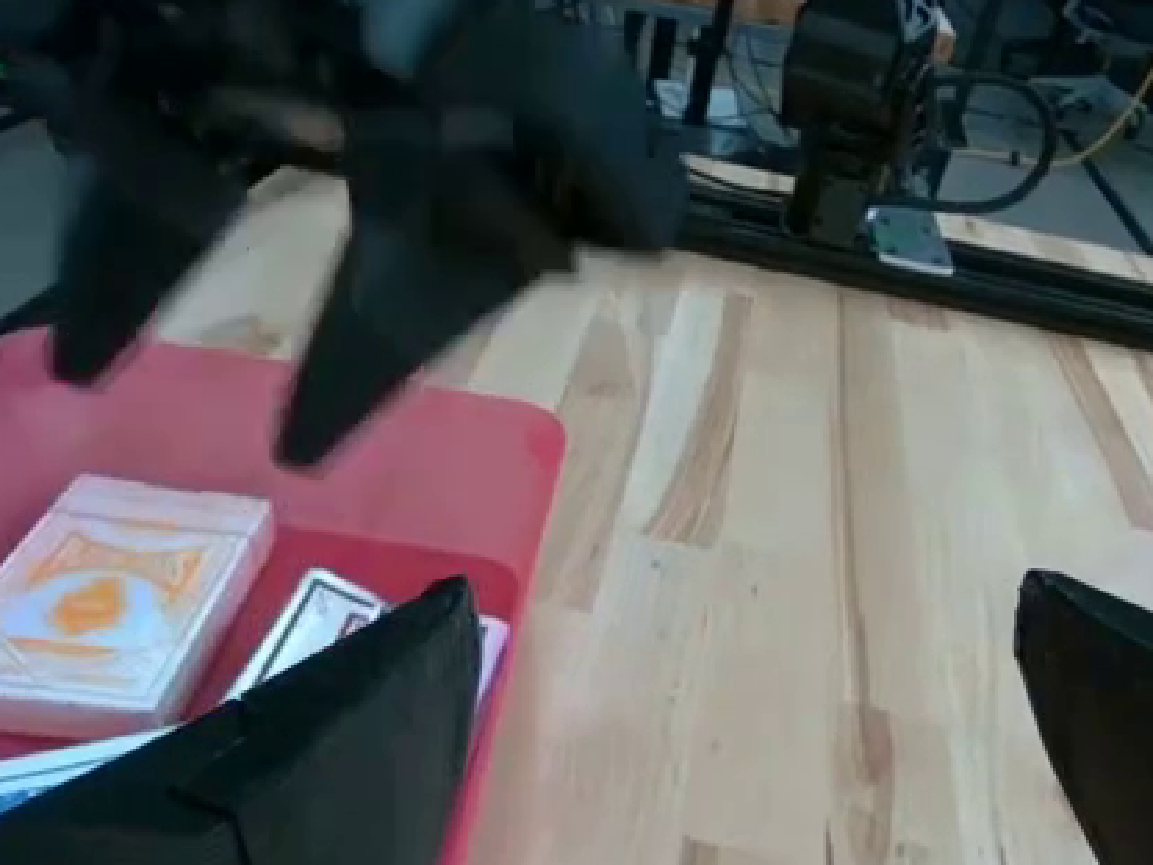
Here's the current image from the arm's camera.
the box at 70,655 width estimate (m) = 0.09
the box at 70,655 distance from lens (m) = 0.25
